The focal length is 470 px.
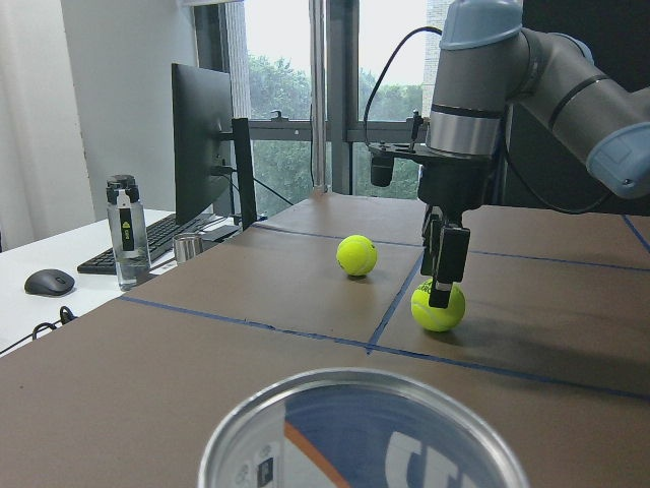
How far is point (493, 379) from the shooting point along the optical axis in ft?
1.652

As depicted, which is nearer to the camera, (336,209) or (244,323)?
(244,323)

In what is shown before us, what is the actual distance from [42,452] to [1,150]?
2275mm

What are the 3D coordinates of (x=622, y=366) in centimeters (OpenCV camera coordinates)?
(32.9, 13.3, 52.2)

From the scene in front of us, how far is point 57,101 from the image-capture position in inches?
82.85

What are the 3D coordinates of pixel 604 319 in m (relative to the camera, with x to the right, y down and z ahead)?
(0.373, 0.097, 0.630)

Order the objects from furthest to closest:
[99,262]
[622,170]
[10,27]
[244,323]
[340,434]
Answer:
[10,27] → [99,262] → [244,323] → [622,170] → [340,434]

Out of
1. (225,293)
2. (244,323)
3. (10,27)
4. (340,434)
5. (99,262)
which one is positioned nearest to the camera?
(340,434)

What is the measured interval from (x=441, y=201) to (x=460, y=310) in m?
0.156

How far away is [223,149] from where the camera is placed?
48.79 inches

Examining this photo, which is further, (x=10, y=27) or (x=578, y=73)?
(x=10, y=27)

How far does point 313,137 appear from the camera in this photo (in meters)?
1.340

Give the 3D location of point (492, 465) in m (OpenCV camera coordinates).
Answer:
(0.137, 0.180, 0.389)

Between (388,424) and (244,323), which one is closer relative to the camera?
(388,424)

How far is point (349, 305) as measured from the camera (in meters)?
0.683

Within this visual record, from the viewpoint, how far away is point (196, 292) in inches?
28.90

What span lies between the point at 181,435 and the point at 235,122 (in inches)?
34.61

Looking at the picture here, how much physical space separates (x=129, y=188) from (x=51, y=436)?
604 mm

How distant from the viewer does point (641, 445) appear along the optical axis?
405 mm

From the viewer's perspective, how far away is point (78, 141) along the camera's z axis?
213.9cm

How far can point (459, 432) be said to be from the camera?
42.7 centimetres

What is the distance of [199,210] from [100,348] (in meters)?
0.525

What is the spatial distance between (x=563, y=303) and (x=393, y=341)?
0.904 feet
